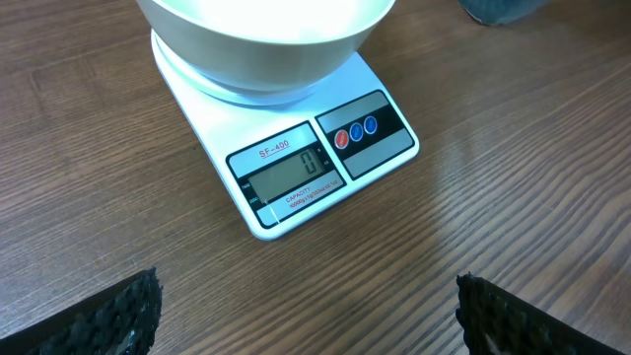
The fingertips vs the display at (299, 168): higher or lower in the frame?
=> Lower.
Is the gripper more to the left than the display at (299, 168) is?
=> Nope.
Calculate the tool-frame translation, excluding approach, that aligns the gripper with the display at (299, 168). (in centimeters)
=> Left 1.1 centimeters / down 2.0 centimeters.
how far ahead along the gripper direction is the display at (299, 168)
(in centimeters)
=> 13.4 centimeters.
